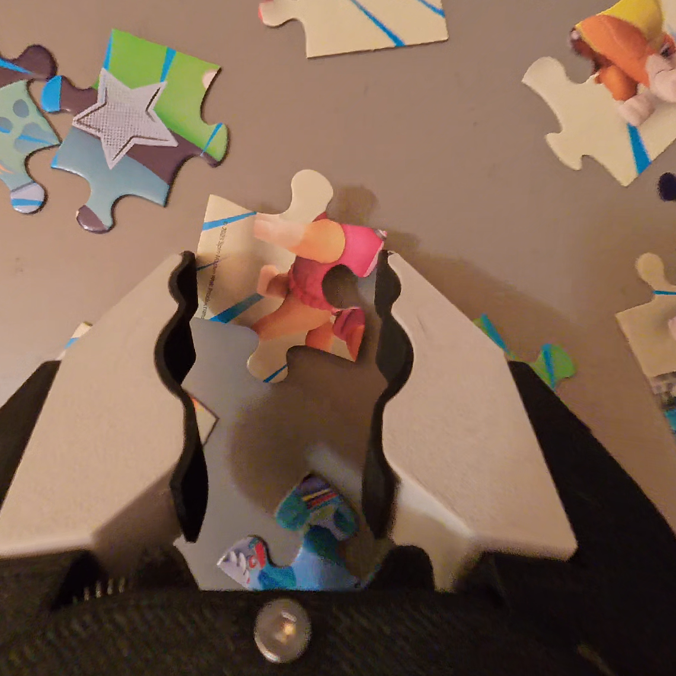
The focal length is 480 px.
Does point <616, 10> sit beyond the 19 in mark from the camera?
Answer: No.
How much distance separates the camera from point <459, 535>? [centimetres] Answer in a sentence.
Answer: The camera sees point <459, 535> at a depth of 6.8 cm.
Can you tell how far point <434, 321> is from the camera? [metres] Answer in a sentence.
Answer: The camera is separated from point <434, 321> by 0.106 m.
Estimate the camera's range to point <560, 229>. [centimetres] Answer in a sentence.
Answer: Point <560, 229> is at a depth of 19.1 cm.
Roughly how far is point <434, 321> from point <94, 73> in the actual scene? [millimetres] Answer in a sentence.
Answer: The direct distance between point <434, 321> and point <94, 73> works out to 156 mm.
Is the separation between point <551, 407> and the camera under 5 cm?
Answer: No.
